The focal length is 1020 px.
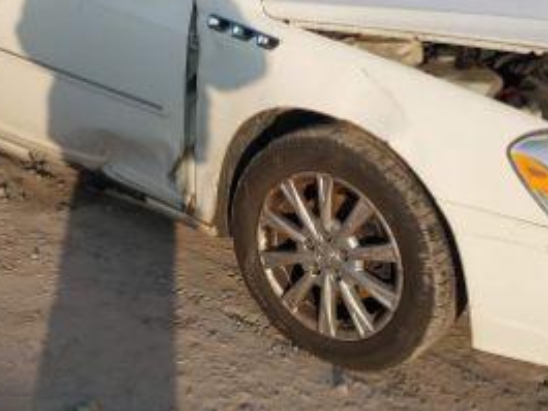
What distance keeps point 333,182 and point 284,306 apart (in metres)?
0.48

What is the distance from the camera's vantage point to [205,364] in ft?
10.4

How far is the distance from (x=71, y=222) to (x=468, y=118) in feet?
6.11

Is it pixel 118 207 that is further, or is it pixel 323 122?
pixel 118 207

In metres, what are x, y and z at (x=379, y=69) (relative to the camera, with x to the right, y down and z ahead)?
(0.29, -0.38, 2.81)

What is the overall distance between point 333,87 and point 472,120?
42 centimetres

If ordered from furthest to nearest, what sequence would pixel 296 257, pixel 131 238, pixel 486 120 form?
pixel 131 238 > pixel 296 257 > pixel 486 120

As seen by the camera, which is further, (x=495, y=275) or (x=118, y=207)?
(x=118, y=207)

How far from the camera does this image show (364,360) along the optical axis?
3066mm

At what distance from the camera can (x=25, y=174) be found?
4329mm

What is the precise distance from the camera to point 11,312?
338 cm

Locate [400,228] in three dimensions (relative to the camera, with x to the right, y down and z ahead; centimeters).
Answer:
(35, 6, 282)

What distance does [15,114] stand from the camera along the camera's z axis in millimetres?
3715

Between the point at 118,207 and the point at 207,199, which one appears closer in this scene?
the point at 207,199

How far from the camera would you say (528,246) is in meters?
2.64

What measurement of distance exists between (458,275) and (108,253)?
1438 millimetres

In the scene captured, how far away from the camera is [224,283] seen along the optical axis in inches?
142

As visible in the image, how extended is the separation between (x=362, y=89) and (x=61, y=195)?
1.79 m

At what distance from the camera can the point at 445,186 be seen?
8.91 feet

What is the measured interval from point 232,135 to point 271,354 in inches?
27.4

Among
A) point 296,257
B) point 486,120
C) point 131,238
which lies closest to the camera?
point 486,120

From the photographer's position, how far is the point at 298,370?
3.17 meters

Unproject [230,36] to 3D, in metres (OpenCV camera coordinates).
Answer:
(-0.13, -0.51, 3.03)
